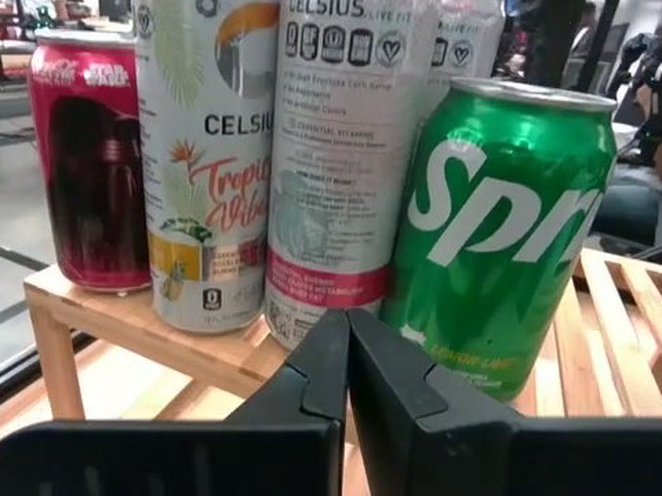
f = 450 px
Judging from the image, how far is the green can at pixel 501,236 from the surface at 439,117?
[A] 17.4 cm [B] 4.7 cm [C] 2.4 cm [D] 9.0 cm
B
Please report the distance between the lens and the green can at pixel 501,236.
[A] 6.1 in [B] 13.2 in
A
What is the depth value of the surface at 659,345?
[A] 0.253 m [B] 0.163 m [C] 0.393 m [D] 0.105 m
A
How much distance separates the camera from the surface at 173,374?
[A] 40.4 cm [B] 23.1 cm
A
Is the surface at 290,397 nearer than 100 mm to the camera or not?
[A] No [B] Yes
B
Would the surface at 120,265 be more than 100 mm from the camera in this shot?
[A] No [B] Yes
B
